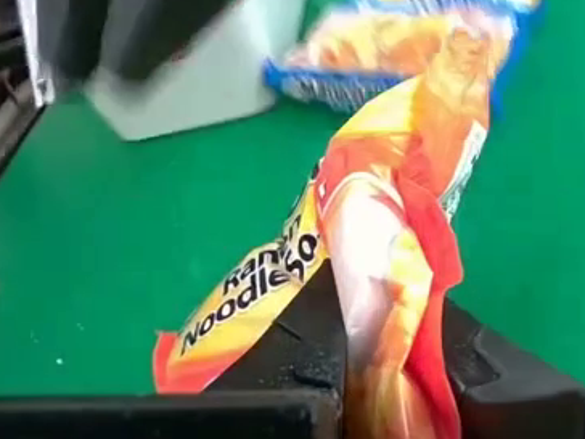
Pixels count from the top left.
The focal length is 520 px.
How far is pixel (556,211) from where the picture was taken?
Approximately 20.1 cm.
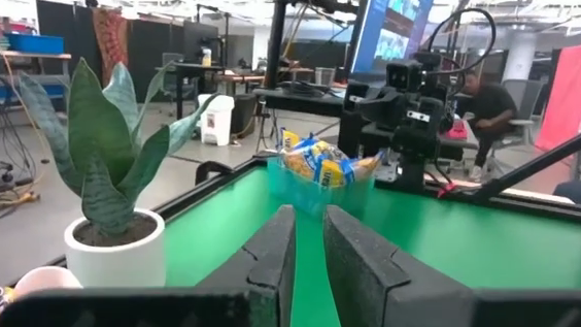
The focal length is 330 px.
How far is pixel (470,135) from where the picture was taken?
Approximately 109.0 cm.
